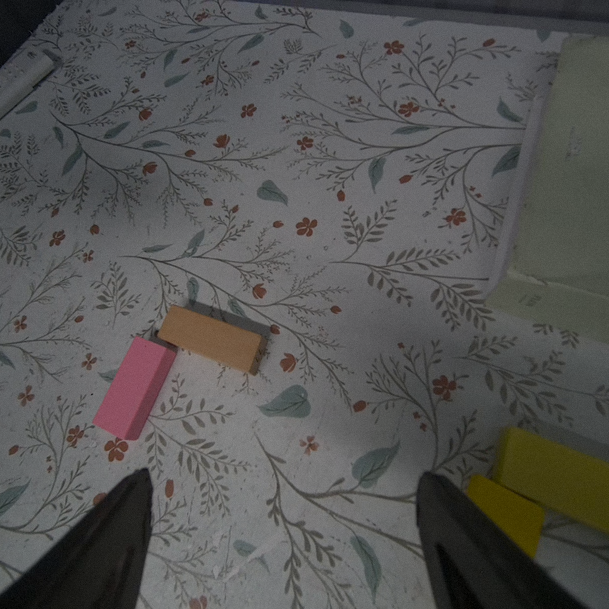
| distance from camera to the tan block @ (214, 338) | 23 centimeters |
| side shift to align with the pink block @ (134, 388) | 11 centimeters to the left |
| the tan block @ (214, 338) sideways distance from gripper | 5 centimeters to the left |
